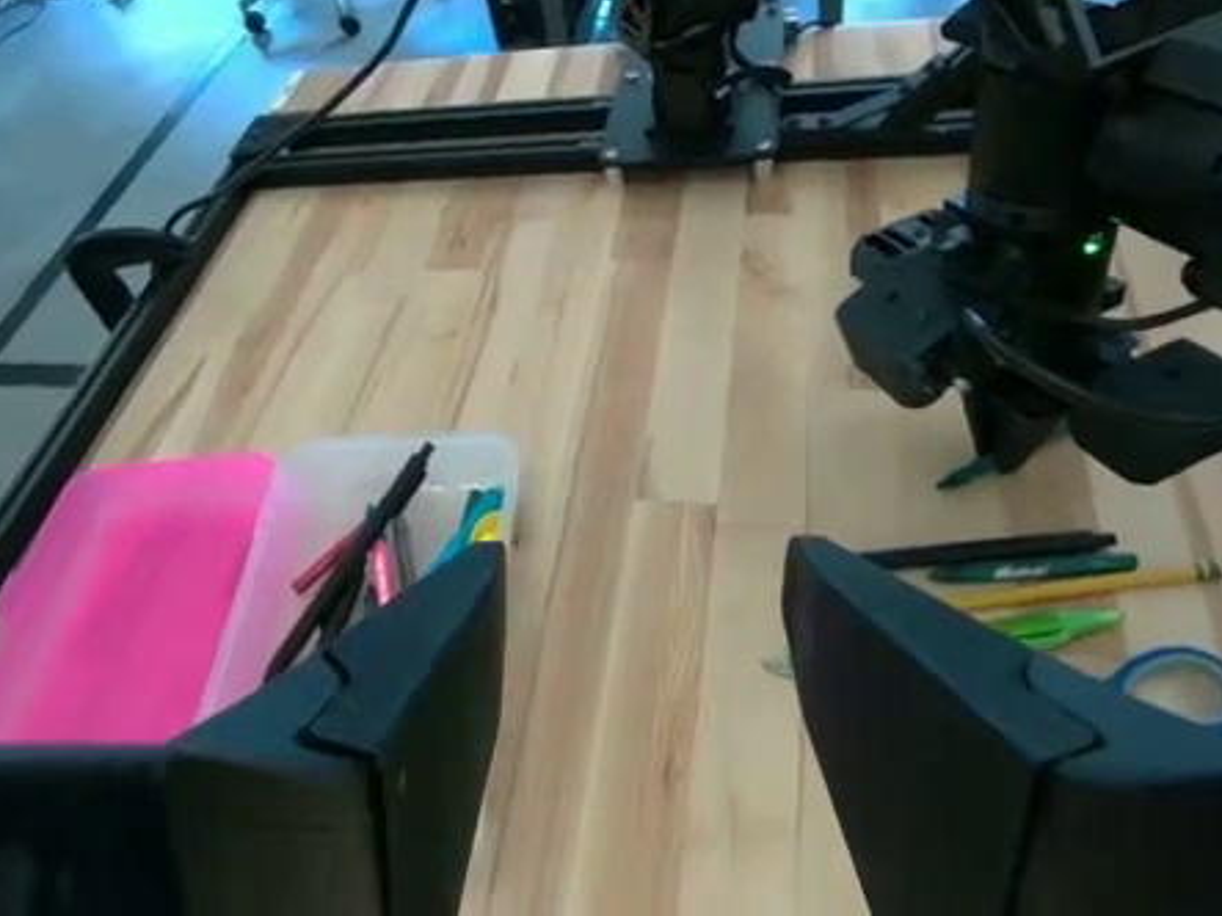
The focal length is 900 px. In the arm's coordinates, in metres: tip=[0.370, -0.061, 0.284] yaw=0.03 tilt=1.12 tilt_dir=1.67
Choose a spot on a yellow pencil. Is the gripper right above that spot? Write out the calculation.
Yellow pencil: pixel (1093, 586)
Where the gripper would land: below the picture
Error right in the picture ≈ 0.186 m
Error up in the picture ≈ 0.161 m
Picture right, in the arm's axes = (cos(yaw), sin(yaw)) = (cos(0.03), sin(0.03)) = (1.000, 0.030)
Picture up, in the arm's axes = (-sin(yaw), cos(yaw)) = (-0.030, 1.000)
Move = error right × picture right + error up × picture up = 0.186 × (1.000, 0.030) + 0.161 × (-0.030, 1.000) = (0.181, 0.167) m
Target = tip + move = (0.370, -0.061) + (0.181, 0.167) = (0.551, 0.106) m
Length of the move = √(0.181² + 0.167²) = 0.246 m
Lined up (within 0.02 m)? 0.246 ≥ 0.02, so no
